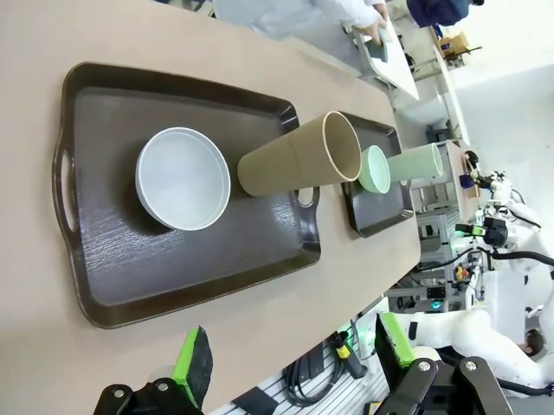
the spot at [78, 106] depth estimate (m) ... 0.292
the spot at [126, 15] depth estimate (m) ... 0.351
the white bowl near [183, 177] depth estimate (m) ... 0.380
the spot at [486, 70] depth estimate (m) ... 2.773
